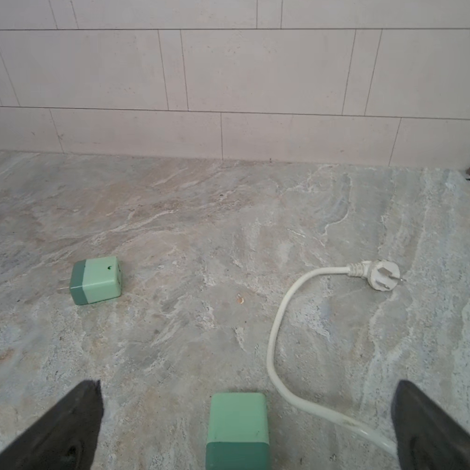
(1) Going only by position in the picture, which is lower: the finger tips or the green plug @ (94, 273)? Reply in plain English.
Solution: In the picture, the finger tips appear lower than the green plug @ (94, 273).
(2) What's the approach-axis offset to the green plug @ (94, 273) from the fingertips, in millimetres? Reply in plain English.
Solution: Moving straight along its axis, the tool tip reaches the level of the green plug @ (94, 273) after 207 millimetres.
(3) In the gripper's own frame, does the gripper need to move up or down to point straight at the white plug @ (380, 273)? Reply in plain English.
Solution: In gripper coordinates, pointing straight at the white plug @ (380, 273) requires the gripper to move down.
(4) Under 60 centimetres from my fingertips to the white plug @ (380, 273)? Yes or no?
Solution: yes
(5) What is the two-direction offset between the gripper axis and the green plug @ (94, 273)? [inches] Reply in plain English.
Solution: The alignment correction needed for the green plug @ (94, 273) in gripper coordinates is 5.7 inches to the left and 4.1 inches down.
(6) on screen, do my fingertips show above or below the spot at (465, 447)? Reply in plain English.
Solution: In the picture, the fingertips are above the spot at (465, 447).
